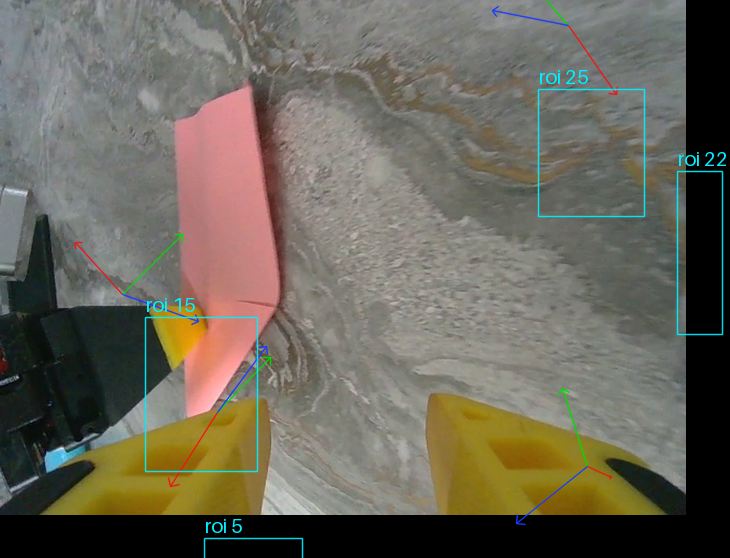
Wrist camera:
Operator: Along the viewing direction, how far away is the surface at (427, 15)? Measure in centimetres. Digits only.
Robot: 13.6
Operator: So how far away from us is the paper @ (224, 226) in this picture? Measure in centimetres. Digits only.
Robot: 22.4
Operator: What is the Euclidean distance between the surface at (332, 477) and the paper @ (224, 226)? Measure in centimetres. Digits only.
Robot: 13.4
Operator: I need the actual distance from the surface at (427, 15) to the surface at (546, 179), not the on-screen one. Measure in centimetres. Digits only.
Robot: 6.7
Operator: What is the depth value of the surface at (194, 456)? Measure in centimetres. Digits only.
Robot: 7.1
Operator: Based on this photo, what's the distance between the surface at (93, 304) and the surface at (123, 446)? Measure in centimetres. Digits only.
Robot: 37.9
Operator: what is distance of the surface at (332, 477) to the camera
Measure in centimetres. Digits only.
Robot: 18.7
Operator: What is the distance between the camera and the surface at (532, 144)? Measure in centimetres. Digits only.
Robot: 11.8
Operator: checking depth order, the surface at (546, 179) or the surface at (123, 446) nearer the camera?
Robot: surface at (123, 446)
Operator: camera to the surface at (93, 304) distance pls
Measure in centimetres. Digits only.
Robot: 39.1
